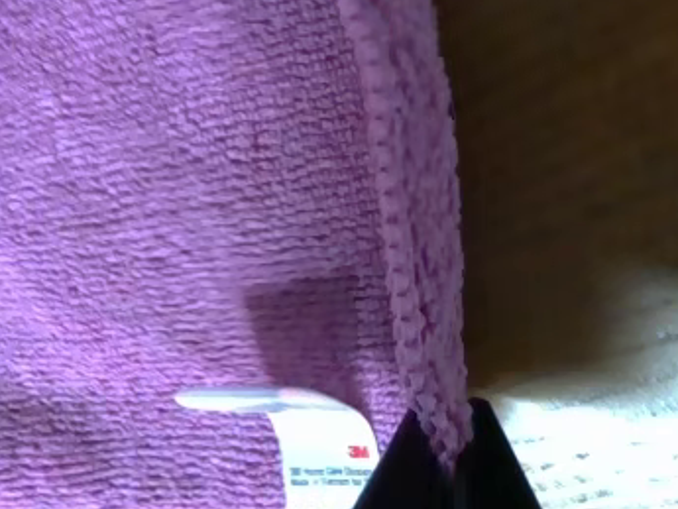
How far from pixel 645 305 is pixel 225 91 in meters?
0.07

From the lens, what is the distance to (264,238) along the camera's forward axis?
110mm

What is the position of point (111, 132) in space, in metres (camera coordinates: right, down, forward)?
(-0.039, -0.021, 0.116)

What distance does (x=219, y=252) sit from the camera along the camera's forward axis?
0.375 feet

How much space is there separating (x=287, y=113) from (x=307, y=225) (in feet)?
0.06

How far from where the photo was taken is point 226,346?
119mm

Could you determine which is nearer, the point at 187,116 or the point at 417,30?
the point at 417,30

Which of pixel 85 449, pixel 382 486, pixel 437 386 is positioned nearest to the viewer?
pixel 382 486

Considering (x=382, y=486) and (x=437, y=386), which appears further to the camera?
(x=437, y=386)

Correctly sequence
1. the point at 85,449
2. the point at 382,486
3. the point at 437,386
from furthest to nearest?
the point at 85,449 > the point at 437,386 > the point at 382,486

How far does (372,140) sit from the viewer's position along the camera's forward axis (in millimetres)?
90

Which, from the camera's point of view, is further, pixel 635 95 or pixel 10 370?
pixel 10 370

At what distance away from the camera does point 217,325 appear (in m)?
0.12

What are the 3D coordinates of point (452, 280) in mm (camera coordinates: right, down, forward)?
(17, 4, 94)

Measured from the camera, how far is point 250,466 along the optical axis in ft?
0.40

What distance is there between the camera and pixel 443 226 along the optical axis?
0.09m

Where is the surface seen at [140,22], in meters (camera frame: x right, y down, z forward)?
(-0.032, -0.038, 0.108)

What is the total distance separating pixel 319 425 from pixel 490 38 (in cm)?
7.0

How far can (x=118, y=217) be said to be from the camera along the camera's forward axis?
12.1 centimetres

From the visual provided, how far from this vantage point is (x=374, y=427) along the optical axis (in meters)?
0.11

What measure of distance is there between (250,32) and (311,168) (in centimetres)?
2.3

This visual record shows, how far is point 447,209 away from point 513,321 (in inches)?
0.84

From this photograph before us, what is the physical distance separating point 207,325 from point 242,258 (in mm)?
15
